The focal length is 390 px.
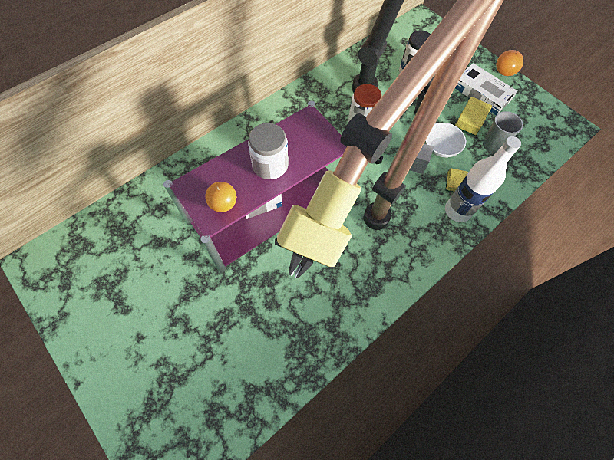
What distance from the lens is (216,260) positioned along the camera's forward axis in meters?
0.901

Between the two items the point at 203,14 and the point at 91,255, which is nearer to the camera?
the point at 203,14

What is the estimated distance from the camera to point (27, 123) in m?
0.778

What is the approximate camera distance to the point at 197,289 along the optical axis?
3.150 ft

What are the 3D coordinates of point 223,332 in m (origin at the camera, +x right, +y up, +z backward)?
(-0.198, -0.243, -0.918)

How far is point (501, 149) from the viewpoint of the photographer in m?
0.820

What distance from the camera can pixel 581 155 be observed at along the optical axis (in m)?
2.297

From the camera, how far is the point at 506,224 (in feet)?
6.862

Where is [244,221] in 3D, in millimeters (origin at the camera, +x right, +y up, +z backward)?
(-167, 22, -1032)

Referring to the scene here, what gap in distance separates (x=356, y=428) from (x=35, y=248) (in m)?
1.387

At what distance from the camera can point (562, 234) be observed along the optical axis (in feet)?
6.799

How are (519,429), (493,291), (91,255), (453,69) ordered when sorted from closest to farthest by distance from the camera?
1. (453,69)
2. (519,429)
3. (91,255)
4. (493,291)

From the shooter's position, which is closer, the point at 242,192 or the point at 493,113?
the point at 242,192

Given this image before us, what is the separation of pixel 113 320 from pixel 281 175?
0.530 m

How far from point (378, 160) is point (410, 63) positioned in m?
0.570

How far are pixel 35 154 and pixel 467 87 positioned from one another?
1198 millimetres

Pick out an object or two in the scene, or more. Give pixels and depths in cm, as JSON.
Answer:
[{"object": "box", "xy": [485, 88], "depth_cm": 121.2}, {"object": "sponge", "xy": [473, 116], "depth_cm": 116.5}, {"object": "jar", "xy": [269, 151], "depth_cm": 78.1}, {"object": "bowl", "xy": [446, 139], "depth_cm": 116.7}]

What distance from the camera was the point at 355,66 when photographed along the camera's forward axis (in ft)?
4.242
